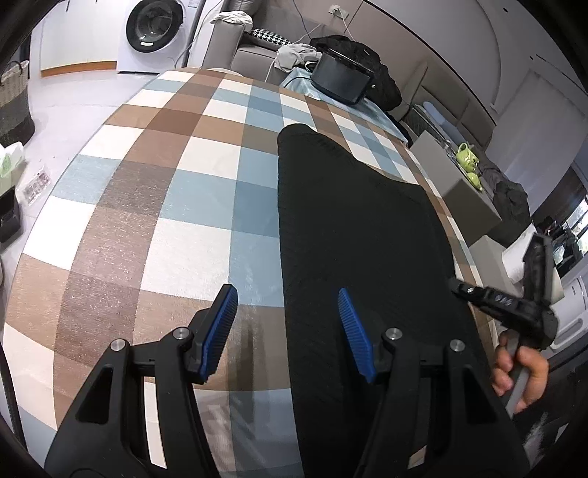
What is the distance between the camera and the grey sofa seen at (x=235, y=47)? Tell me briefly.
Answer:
49.4 in or so.
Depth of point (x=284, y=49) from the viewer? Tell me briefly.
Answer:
Roughly 50.0 in.
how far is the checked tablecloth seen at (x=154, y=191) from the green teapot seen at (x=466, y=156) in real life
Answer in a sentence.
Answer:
They're about 50.6 in apart.
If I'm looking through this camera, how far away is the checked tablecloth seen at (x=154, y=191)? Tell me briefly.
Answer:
8.4 in from the camera.
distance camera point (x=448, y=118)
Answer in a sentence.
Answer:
Point (x=448, y=118) sits about 93.6 in away.
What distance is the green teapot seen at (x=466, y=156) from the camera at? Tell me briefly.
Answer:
33.3 in.
